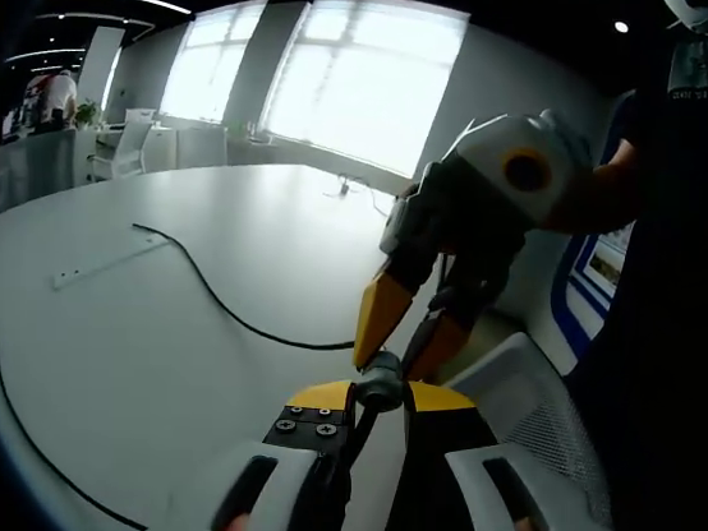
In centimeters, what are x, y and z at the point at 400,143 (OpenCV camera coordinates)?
(41.8, -114.1, 231.4)

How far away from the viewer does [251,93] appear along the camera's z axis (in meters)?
2.67

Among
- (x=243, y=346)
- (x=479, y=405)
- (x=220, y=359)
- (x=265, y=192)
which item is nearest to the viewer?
(x=479, y=405)

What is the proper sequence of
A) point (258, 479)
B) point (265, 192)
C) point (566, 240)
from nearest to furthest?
point (258, 479) → point (265, 192) → point (566, 240)

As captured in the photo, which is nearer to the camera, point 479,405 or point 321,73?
point 479,405

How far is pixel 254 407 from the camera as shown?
0.871 ft

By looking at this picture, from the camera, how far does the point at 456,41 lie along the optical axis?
1763 mm

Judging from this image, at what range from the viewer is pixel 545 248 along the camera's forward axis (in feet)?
6.35

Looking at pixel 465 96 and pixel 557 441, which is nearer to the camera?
pixel 557 441

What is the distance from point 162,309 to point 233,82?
3.66m

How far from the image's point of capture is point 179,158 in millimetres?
1394

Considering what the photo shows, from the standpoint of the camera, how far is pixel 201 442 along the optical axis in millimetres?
200

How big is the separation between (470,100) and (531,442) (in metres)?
2.44

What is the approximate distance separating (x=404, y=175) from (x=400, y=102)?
28.67 inches

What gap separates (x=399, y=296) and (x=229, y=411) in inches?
9.75

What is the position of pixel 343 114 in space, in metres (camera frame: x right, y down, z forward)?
(-0.138, -1.522, 2.423)

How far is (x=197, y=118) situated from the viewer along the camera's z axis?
3.09 meters

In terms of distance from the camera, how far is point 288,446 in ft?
0.21

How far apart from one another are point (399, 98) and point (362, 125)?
45.2cm

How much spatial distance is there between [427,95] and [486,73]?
1.970ft

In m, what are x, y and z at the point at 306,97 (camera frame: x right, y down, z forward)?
(-0.562, -1.819, 2.508)

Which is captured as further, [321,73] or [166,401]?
[321,73]

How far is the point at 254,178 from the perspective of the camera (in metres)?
1.23
